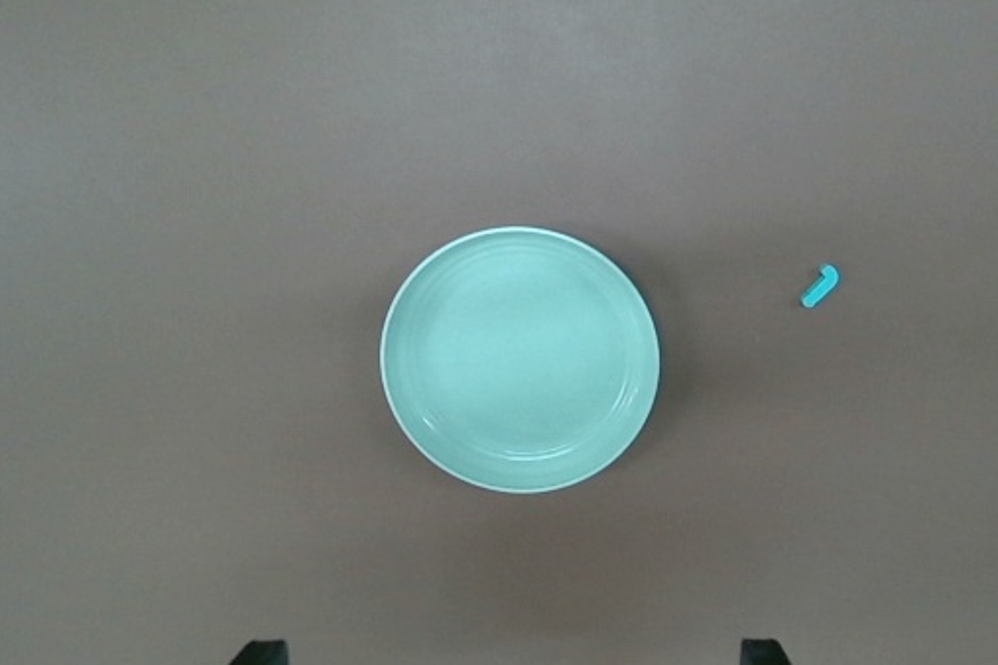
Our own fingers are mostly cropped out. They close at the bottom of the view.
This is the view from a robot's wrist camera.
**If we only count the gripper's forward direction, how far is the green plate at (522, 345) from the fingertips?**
roughly 0.40 meters

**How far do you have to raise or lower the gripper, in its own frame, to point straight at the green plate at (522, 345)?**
0.04 meters up

